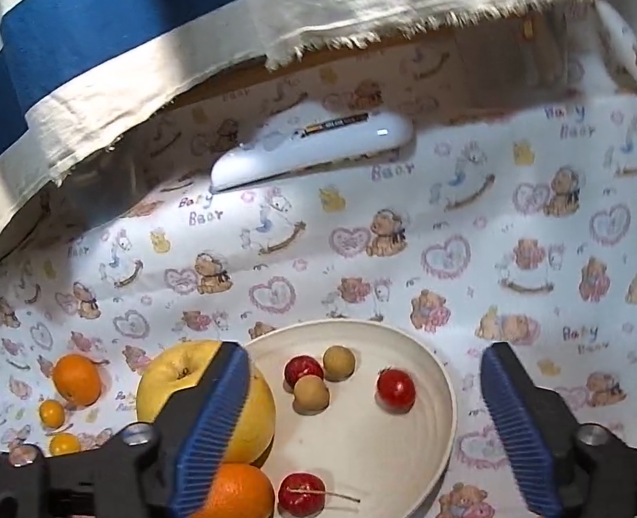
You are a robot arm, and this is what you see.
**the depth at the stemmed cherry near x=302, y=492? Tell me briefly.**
I'd estimate 20.5 cm.

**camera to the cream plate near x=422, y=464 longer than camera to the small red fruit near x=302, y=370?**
no

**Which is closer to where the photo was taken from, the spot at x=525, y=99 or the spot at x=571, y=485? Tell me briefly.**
That's the spot at x=571, y=485.

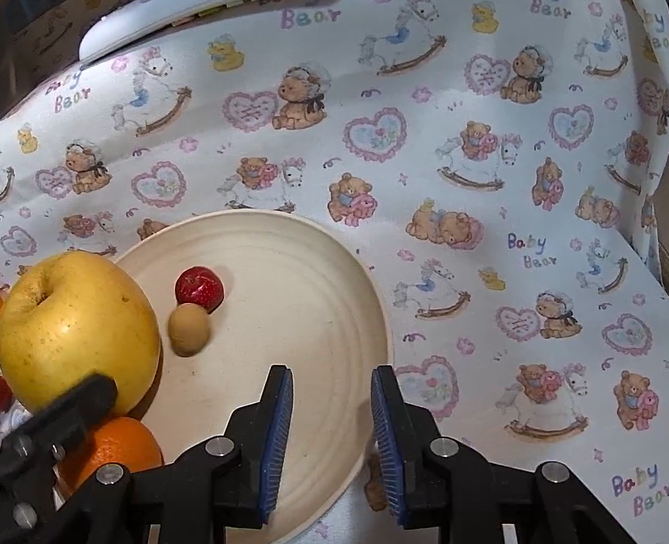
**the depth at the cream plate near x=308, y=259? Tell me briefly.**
I'd estimate 20.3 cm.

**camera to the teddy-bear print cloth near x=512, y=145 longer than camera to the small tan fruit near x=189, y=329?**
yes

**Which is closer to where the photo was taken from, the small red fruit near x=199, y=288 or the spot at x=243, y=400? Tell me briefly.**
That's the spot at x=243, y=400.

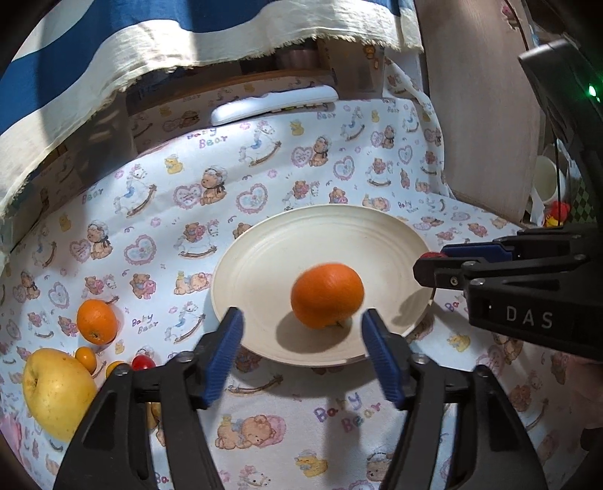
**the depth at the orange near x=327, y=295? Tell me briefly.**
I'd estimate 13.6 cm.

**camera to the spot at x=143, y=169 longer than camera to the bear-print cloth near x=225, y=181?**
no

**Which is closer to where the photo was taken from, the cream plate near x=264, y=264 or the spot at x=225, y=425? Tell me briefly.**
That's the spot at x=225, y=425.

